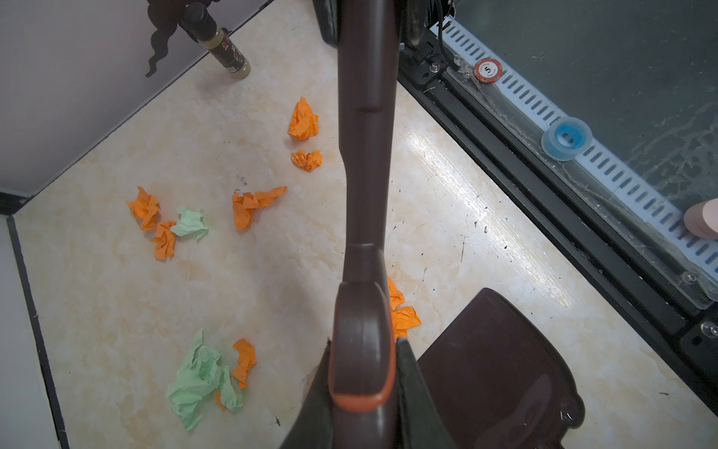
What is the depth value of the brown brush handle at (365, 175)?
(A) 38 mm
(B) 59 mm
(C) 141 mm
(D) 91 mm

D

Check whether the distance from the camera to the surface at (621, 397) is below 630 mm.
(A) Yes
(B) No

A

Am I right that the bottle at (221, 42) is closer to the camera than the surface at (139, 137), or not?
(A) Yes
(B) No

A

What's the camera's distance to the surface at (611, 133)?
(A) 171 mm
(B) 327 mm
(C) 89 mm
(D) 626 mm

B

Quick one: the surface at (421, 249) nearer the lens than the surface at (77, 277)?
(A) Yes
(B) No

A

In this picture, how far from the camera is the surface at (111, 335)?
(A) 392 mm
(B) 941 mm
(C) 607 mm
(D) 1459 mm

A

I want to know how far the surface at (142, 316) is from the camera.
(A) 390 mm
(B) 840 mm

A

Please compute the straight-line distance between the bottle at (221, 42) and the surface at (621, 397).
(A) 476 mm
(B) 679 mm

B

